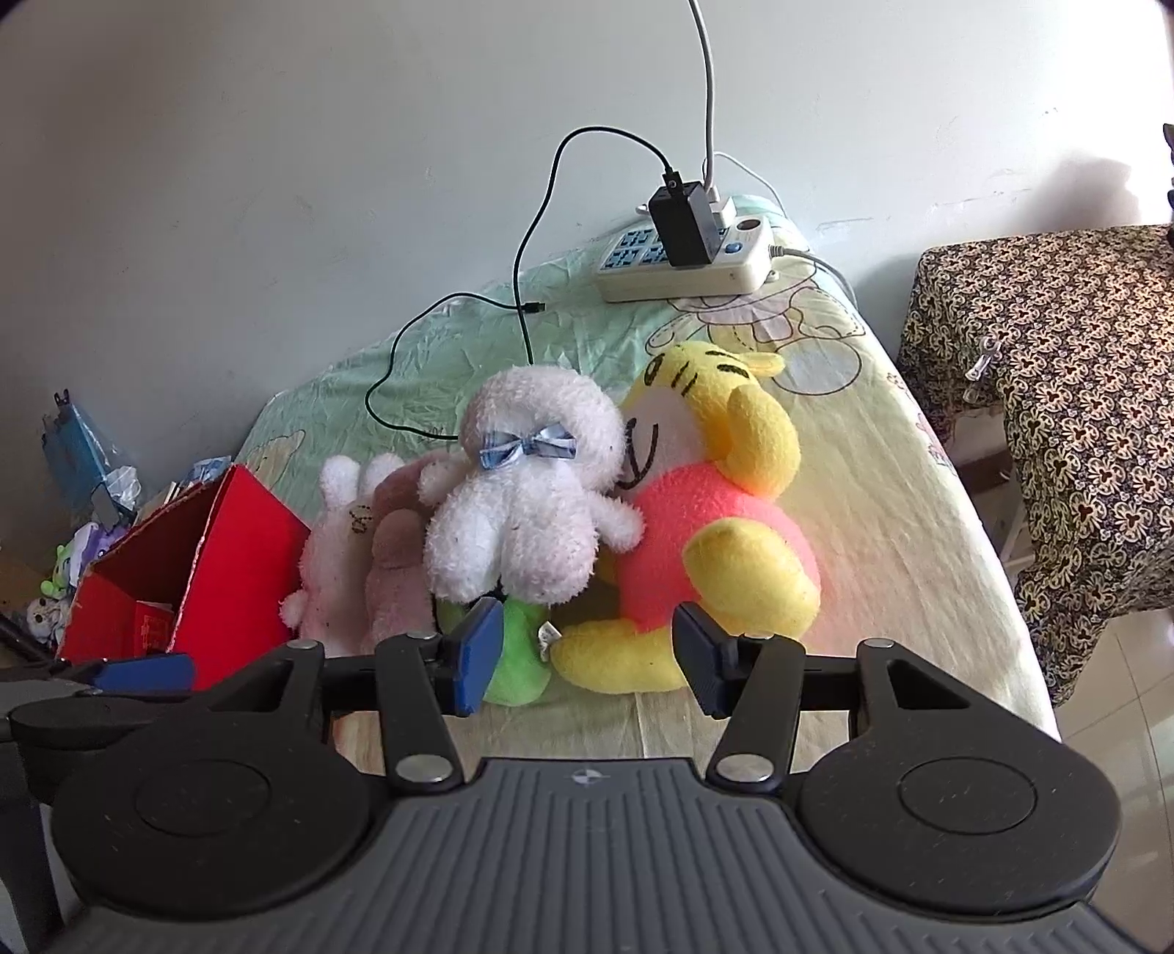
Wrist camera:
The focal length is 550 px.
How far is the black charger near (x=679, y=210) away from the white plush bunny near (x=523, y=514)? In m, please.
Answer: about 0.301 metres
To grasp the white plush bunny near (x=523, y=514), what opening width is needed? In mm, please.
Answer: about 90 millimetres
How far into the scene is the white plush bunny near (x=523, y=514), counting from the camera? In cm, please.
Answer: about 21.0 centimetres
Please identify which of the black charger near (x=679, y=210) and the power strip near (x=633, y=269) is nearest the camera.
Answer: the black charger
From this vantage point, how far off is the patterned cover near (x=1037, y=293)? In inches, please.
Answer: about 17.9 inches
